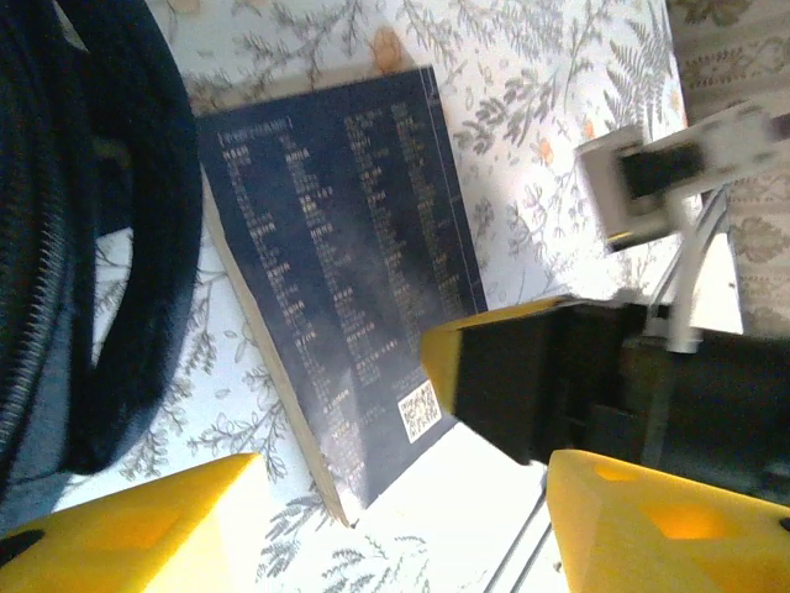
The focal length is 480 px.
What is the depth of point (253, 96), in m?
0.19
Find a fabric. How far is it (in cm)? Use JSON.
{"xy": [538, 77], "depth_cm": 30.4}
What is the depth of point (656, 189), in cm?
15.4
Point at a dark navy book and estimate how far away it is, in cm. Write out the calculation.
Position in the image: (338, 222)
Endpoints: (309, 93), (396, 479)
Span in pixels = sqrt((396 - 309)^2 + (479 - 93)^2) = 396 px
True span ≈ 18.3 cm
Distance from the camera = focal length * true span / span in pixels = 480 * 18.3 / 396 = 22.2 cm
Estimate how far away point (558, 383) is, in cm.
17.8
